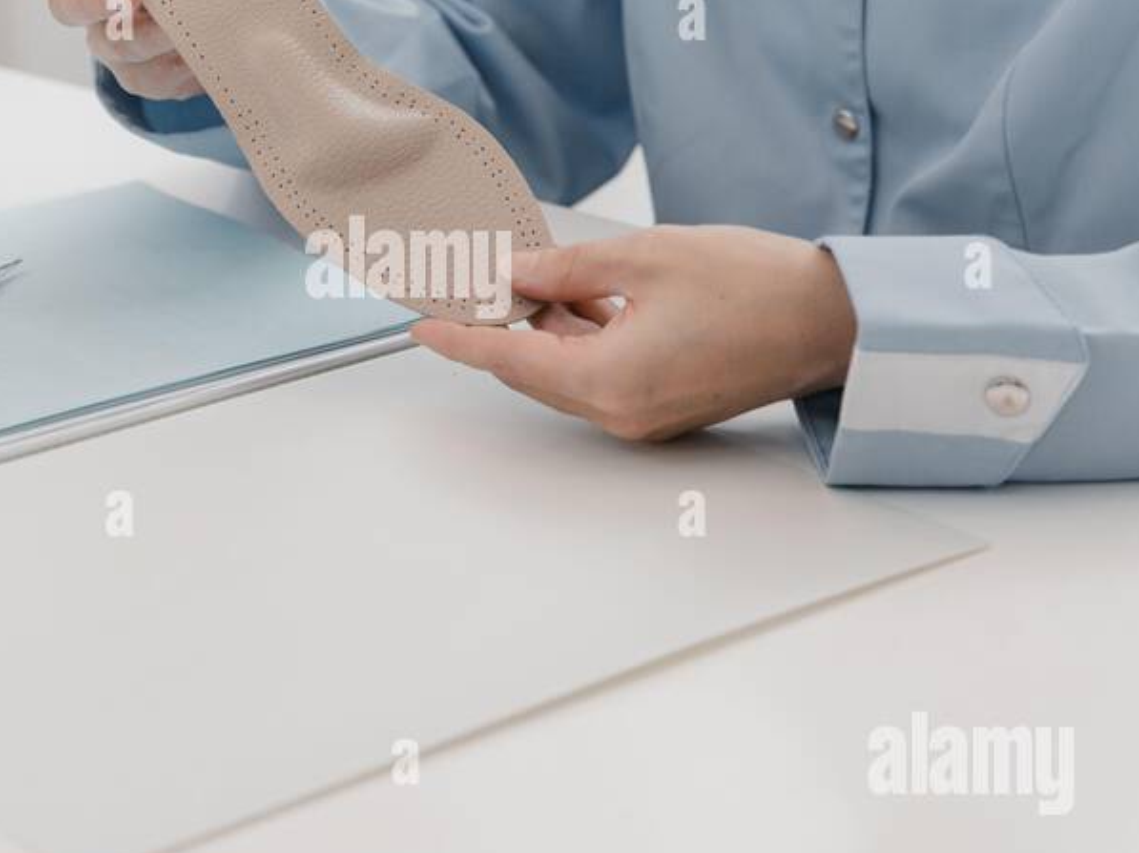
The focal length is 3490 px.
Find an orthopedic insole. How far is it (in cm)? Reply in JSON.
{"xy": [311, 90], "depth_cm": 127.5}
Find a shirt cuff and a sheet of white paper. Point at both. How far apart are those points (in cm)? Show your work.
Shirt cuff: pixel (943, 363), depth: about 110.3 cm
Sheet of white paper: pixel (277, 592), depth: about 105.1 cm
Offset in the image plane: about 21.9 cm
Depth offset = 110.3 - 105.1 = 5.2 cm
Straight-line distance = sqrt(offset in the image plane^2 + depth offset^2) = sqrt(21.9^2 + 5.2^2) = 22.5 cm
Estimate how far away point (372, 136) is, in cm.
125.4
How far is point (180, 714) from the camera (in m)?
0.986
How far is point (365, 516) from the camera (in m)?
1.101
